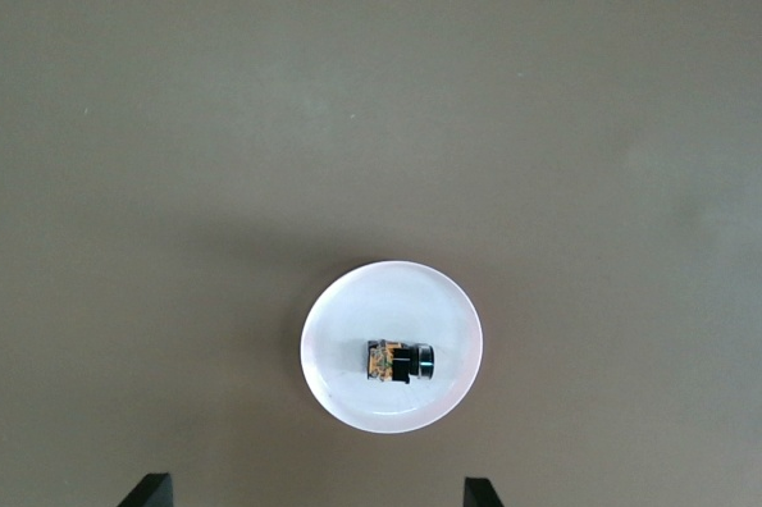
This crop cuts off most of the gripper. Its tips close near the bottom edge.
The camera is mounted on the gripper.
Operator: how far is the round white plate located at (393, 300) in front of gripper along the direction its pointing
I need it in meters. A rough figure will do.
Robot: 0.34 m ahead.
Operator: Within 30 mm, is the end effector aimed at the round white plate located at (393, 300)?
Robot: No
